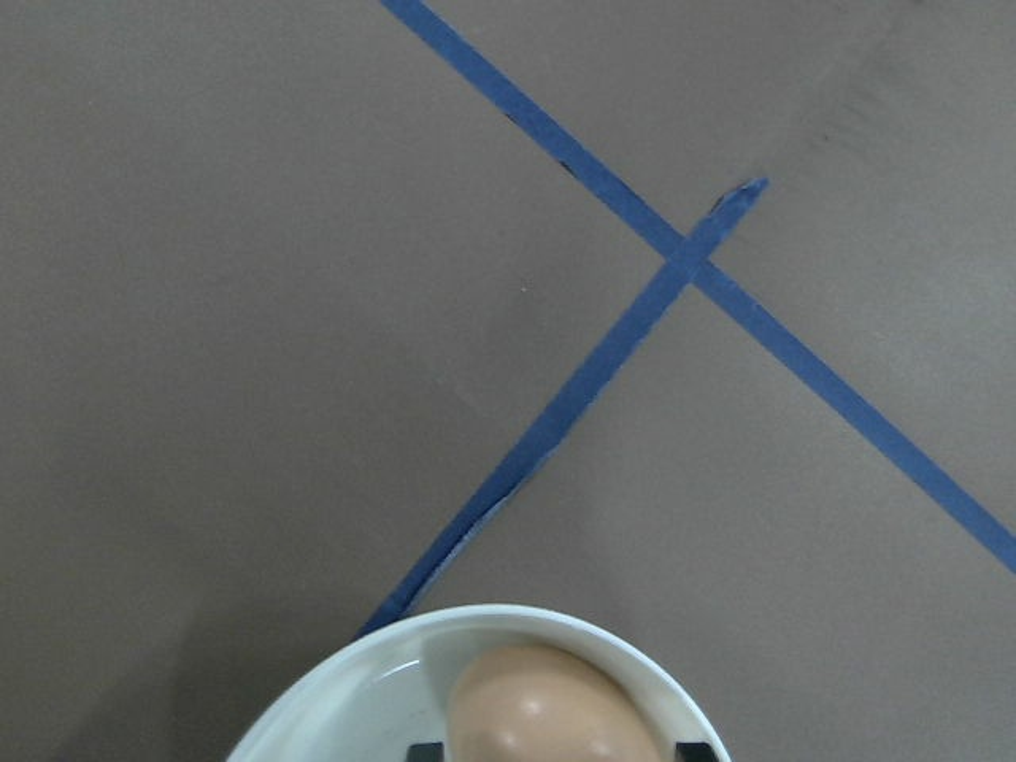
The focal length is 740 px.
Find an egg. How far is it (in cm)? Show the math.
Location: (527, 702)
Edges: (450, 703), (631, 703)
Span in the image = 631 - 450 = 181 px
Physical span: about 4.4 cm
Depth = focal length * physical span / span in the image = 740 * 4.4 / 181 = 18.0 cm
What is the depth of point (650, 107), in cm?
24.2
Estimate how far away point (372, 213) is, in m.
0.218
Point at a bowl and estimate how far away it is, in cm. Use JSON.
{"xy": [372, 702], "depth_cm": 18.9}
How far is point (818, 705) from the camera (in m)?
0.220
